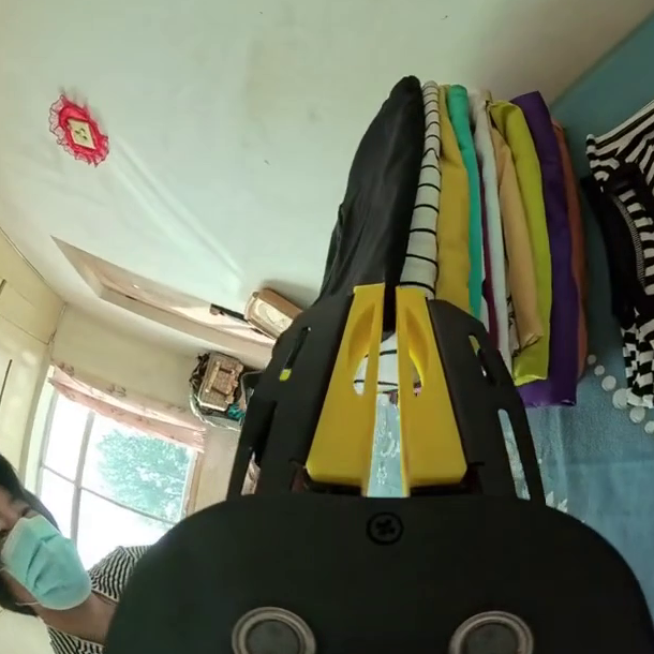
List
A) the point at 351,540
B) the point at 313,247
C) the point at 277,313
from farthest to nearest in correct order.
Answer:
the point at 277,313
the point at 313,247
the point at 351,540

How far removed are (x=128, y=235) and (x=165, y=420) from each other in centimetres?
315.2

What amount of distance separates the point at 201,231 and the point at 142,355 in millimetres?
3538

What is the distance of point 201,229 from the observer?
143.5cm

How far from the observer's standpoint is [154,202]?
1307mm

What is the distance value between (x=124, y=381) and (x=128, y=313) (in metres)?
1.310

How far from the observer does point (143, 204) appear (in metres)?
1.339

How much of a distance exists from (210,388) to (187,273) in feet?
6.016

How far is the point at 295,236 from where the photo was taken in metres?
1.272

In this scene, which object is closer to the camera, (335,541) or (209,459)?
(335,541)

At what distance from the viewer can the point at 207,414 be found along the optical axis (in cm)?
360.6

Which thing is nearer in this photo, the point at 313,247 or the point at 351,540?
the point at 351,540

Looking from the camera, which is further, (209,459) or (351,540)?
(209,459)

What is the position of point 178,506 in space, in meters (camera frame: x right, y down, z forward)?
(-2.291, 2.649, 3.822)

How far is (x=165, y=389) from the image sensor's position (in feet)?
13.431

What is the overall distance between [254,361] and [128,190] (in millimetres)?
2585

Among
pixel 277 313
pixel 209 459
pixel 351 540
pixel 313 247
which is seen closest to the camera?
pixel 351 540

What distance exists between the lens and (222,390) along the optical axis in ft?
11.345

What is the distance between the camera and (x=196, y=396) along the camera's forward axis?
3.397 m

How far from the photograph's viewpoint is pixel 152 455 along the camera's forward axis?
394.2 centimetres

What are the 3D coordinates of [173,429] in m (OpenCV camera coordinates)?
(-2.235, 1.470, 3.969)

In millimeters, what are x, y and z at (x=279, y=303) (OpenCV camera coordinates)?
(-285, -133, 1774)

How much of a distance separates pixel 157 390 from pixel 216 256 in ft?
10.918
